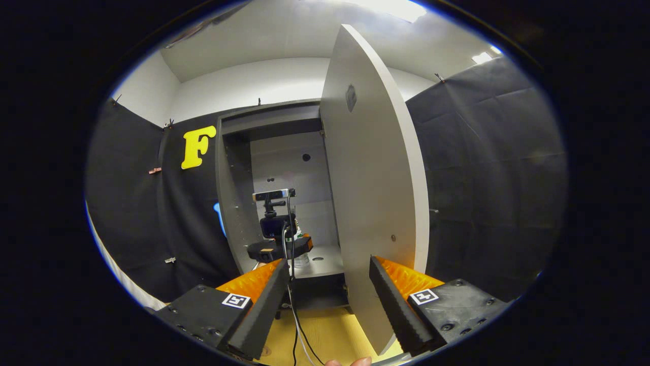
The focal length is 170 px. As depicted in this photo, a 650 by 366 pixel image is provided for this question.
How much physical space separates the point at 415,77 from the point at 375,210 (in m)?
2.517

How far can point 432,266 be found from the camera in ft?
3.015

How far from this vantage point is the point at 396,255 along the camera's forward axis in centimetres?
14.5

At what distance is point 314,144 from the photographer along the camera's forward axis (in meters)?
0.795

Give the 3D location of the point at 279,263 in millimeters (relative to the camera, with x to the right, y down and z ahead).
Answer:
(-46, 85, 140)

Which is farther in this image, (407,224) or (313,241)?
(313,241)

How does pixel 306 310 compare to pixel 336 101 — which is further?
pixel 306 310

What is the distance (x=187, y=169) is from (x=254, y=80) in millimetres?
899

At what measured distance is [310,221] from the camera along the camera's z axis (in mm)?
803

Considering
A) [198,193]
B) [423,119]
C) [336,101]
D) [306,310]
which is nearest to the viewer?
[336,101]

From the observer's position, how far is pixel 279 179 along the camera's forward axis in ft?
2.546

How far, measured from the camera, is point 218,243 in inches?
29.87

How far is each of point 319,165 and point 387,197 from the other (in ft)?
2.188

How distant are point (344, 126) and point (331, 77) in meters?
0.147

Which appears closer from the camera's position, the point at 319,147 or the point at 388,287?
the point at 388,287

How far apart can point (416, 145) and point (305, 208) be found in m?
0.727

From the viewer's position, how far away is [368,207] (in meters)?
0.212

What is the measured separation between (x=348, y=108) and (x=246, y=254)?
611mm

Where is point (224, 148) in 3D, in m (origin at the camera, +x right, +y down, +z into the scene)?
(-0.349, -0.149, 0.466)

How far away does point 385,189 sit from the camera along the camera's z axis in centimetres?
15.8

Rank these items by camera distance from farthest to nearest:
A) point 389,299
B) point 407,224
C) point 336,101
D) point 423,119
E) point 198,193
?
1. point 423,119
2. point 198,193
3. point 336,101
4. point 407,224
5. point 389,299

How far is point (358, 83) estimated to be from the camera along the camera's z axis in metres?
0.161

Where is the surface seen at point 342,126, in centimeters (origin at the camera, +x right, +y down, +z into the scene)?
(2.9, -12.6, 27.8)
